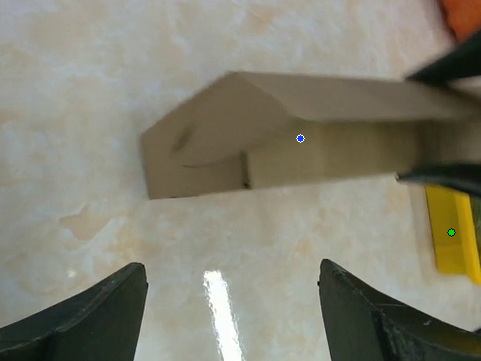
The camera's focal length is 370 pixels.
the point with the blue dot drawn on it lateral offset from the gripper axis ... 37 mm right
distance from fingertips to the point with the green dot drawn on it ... 438 mm
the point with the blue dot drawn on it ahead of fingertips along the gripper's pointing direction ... 85 mm
